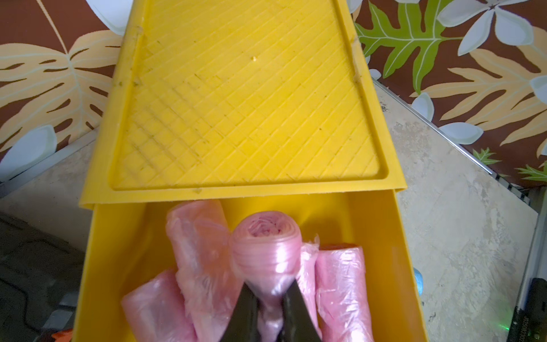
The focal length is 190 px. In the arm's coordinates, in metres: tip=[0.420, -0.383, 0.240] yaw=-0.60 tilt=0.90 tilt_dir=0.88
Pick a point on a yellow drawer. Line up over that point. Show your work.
Yellow drawer: pixel (130, 252)
Where the gripper would land: (271, 276)
Error right in the image ≈ -0.093 m
Error up in the image ≈ 0.012 m
Image right, in the arm's axes = (cos(yaw), sin(yaw)) = (cos(-0.60), sin(-0.60)) = (0.825, -0.565)
Image up, in the arm's axes = (-sin(yaw), cos(yaw)) = (0.565, 0.825)
Move = error right × image right + error up × image up = -0.093 × (0.825, -0.565) + 0.012 × (0.565, 0.825) = (-0.070, 0.062) m
Goal = tip + move = (0.420, -0.383) + (-0.070, 0.062) = (0.350, -0.321) m
Length of the move = √((-0.070)² + 0.062²) = 0.094 m
Already lined up (within 0.02 m)? 0.094 ≥ 0.02, so no
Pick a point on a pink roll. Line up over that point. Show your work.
Pink roll: pixel (152, 305)
Where the gripper would land: (271, 276)
Error right in the image ≈ -0.068 m
Error up in the image ≈ -0.016 m
Image right, in the arm's axes = (cos(yaw), sin(yaw)) = (cos(-0.60), sin(-0.60)) = (0.825, -0.565)
Image up, in the arm's axes = (-sin(yaw), cos(yaw)) = (0.565, 0.825)
Move = error right × image right + error up × image up = -0.068 × (0.825, -0.565) + (-0.016) × (0.565, 0.825) = (-0.065, 0.025) m
Goal = tip + move = (0.420, -0.383) + (-0.065, 0.025) = (0.355, -0.358) m
Length of the move = √((-0.065)² + 0.025²) = 0.070 m
Already lined up (within 0.02 m)? 0.070 ≥ 0.02, so no
